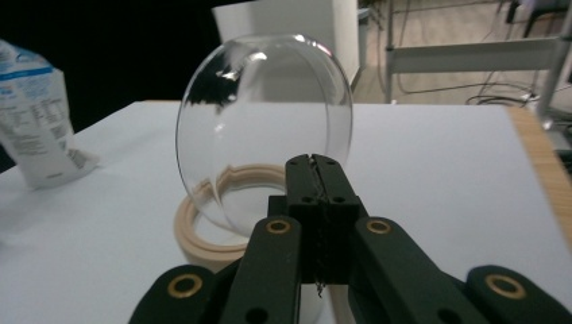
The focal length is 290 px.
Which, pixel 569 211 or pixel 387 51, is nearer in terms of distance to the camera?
pixel 569 211

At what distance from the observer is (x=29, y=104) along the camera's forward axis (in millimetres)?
351

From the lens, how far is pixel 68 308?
0.776 ft

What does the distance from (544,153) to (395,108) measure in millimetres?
182

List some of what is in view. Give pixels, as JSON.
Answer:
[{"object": "clear round lid", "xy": [265, 127]}]

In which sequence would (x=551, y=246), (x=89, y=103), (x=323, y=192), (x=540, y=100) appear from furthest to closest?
(x=540, y=100) > (x=89, y=103) > (x=551, y=246) > (x=323, y=192)

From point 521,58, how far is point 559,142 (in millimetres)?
444

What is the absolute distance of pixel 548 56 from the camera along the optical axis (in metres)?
1.416

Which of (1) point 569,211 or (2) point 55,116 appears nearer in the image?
(1) point 569,211

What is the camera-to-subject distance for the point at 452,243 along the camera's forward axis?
232 millimetres

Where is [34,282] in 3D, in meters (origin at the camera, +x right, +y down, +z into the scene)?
(-0.228, 0.110, 0.265)

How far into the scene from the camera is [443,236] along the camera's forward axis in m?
0.239

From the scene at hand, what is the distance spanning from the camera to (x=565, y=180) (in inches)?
10.92

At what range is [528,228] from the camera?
232mm

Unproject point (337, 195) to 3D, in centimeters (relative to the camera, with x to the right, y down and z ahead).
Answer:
(1.5, 1.0, 8.4)

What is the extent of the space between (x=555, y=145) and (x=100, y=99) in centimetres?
192.8

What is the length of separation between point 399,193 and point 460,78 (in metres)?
2.241

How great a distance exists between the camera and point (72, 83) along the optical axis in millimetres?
963
